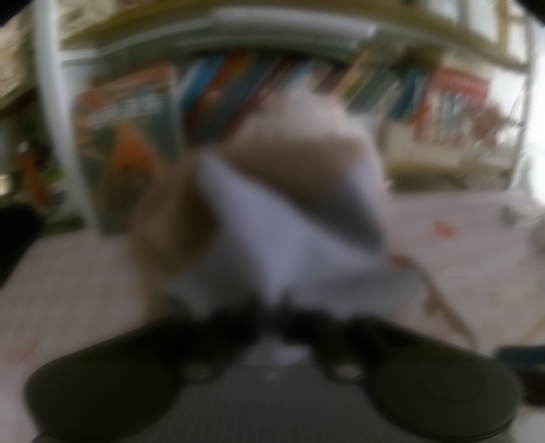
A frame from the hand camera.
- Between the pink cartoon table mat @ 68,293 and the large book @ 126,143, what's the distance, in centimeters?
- 21.9 cm.
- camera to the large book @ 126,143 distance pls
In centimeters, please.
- 28.5 cm.
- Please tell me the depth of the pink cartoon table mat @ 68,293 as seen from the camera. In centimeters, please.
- 25.4 cm.
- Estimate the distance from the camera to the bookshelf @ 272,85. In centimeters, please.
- 35.9 cm.
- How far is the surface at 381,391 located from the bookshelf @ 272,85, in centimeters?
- 41.7 cm.
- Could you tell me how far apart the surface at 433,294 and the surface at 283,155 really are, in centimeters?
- 21.6 cm.
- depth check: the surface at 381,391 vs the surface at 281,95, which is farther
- The surface at 281,95.
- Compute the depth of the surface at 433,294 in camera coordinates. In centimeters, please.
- 23.5 cm.
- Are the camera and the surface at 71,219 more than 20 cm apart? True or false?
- True.
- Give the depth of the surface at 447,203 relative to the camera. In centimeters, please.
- 37.8 cm.
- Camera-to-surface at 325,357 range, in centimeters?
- 6.6 cm.
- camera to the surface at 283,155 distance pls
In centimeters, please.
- 21.9 cm.
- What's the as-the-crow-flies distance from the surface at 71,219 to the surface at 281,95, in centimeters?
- 47.1 cm.
